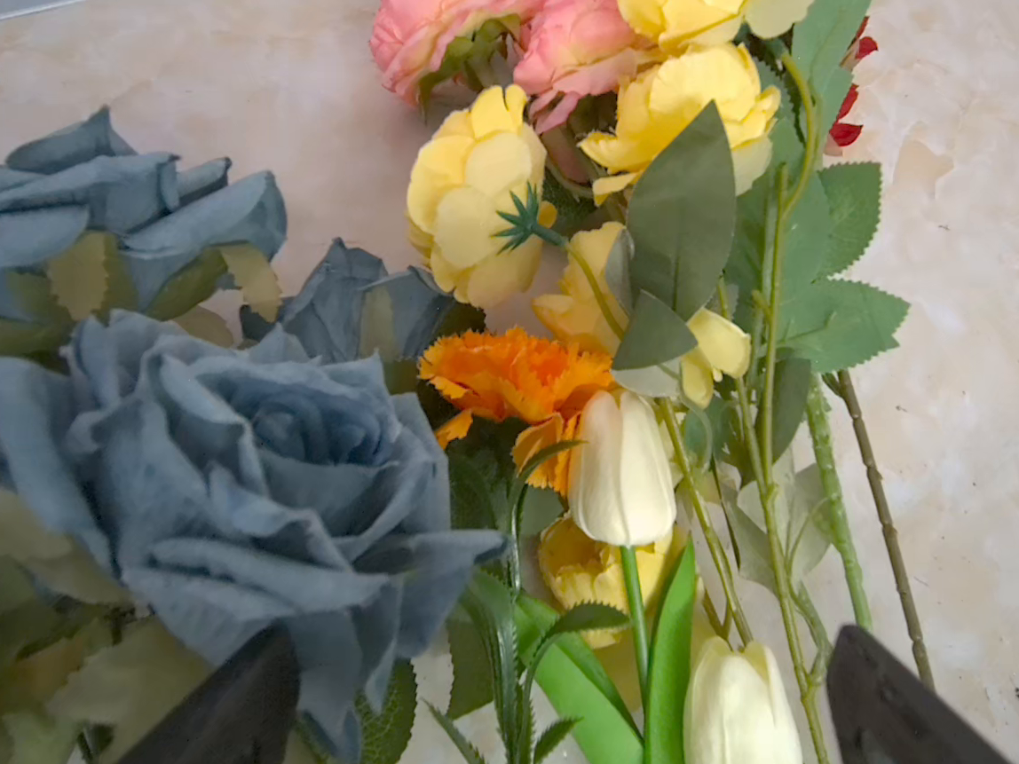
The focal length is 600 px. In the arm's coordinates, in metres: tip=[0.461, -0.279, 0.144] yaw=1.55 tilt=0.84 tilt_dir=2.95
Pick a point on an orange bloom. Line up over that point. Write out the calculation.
Orange bloom: at (516, 374)
Where the gripper would land: (513, 620)
Offset right in the picture ~ -0.003 m
Offset up in the picture ~ 0.061 m
Picture right, in the arm's axes = (cos(yaw), sin(yaw)) = (cos(1.55), sin(1.55)) = (0.021, 1.000)
Picture up, in the arm's axes = (-sin(yaw), cos(yaw)) = (-1.000, 0.021)
Move = offset right * picture right + offset up * picture up = -0.003 * (0.021, 1.000) + 0.061 * (-1.000, 0.021) = (-0.061, -0.002) m
Goal = tip + move = (0.461, -0.279) + (-0.061, -0.002) = (0.400, -0.281) m
Length of the move = sqrt((-0.061)**2 + (-0.002)**2) = 0.061 m
Lined up to begin with (within 0.02 m)? 0.061 >= 0.02, so no
